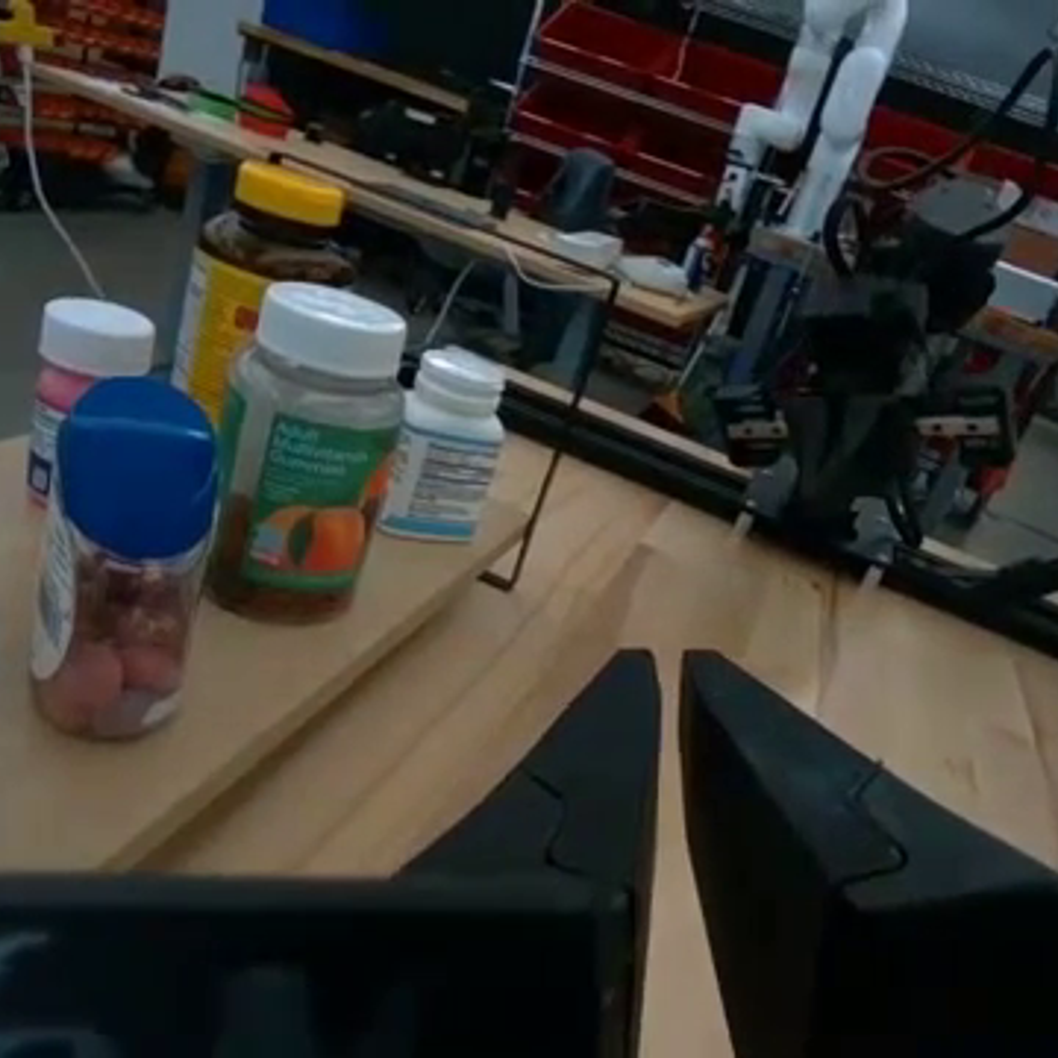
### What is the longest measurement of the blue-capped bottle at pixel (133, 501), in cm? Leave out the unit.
10.3

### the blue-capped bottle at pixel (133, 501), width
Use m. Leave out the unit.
0.042

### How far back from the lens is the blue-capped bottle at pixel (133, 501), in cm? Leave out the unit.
24.5

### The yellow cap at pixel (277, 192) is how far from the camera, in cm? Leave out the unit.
42.2

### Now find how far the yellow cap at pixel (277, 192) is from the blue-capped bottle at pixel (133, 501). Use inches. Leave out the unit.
9.0

